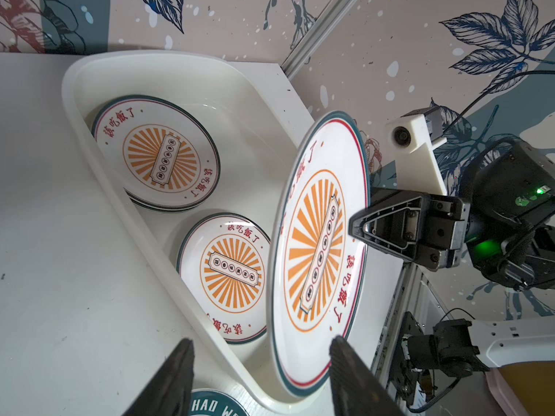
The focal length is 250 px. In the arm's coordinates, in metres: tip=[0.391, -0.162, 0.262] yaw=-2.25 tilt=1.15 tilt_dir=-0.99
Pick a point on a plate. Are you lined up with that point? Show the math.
Plate: pixel (154, 142)
Where the gripper would land if lowered vertically: (124, 372)
Offset right in the image ≈ -0.041 m, ignoring height (the point only appears right of the landing spot because of the viewpoint)
Offset up in the image ≈ 0.270 m
Image right, in the arm's axes = (cos(yaw), sin(yaw)) = (cos(-2.25), sin(-2.25)) = (-0.628, -0.778)
Image up, in the arm's axes = (-sin(yaw), cos(yaw)) = (0.778, -0.628)
Move = offset right × image right + offset up × image up = -0.041 × (-0.628, -0.778) + 0.270 × (0.778, -0.628) = (0.236, -0.138) m
Goal = tip + move = (0.391, -0.162) + (0.236, -0.138) = (0.627, -0.300) m
Distance to move = √(0.236² + (-0.138)²) = 0.273 m
Lined up (within 0.02 m)? 0.273 ≥ 0.02, so no
